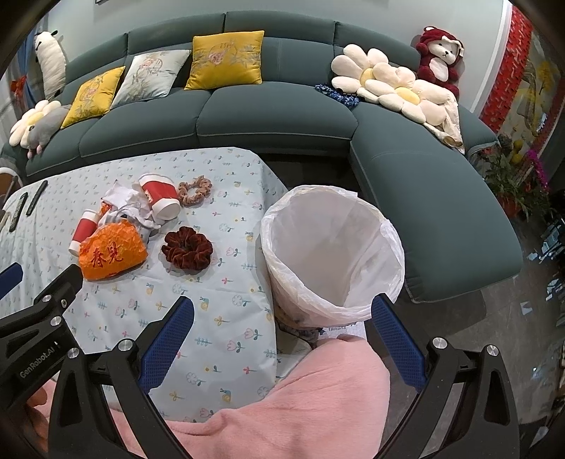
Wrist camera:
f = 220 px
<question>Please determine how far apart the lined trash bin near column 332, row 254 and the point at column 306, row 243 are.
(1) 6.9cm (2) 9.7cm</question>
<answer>1</answer>
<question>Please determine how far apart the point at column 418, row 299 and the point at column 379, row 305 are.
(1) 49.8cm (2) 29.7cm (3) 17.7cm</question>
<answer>1</answer>
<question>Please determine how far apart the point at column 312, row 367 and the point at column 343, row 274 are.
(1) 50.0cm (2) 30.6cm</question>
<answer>2</answer>
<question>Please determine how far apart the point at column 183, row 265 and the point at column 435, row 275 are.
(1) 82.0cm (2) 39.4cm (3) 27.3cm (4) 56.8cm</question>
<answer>4</answer>
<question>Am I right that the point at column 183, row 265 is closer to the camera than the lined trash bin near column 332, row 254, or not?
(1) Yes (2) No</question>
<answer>1</answer>
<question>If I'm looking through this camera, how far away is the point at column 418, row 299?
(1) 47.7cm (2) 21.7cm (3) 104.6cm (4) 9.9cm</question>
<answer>1</answer>
